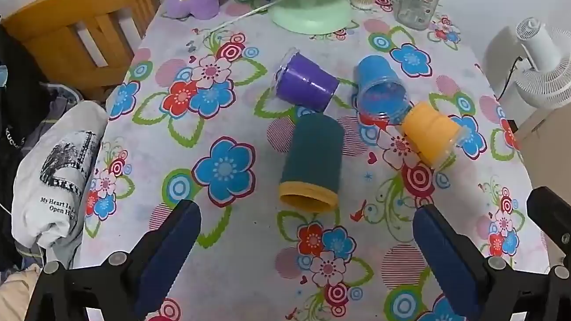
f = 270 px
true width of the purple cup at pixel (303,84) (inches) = 3.1
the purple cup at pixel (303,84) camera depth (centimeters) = 35.4
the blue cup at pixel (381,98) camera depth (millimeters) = 387
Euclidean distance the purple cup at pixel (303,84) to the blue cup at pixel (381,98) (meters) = 0.121
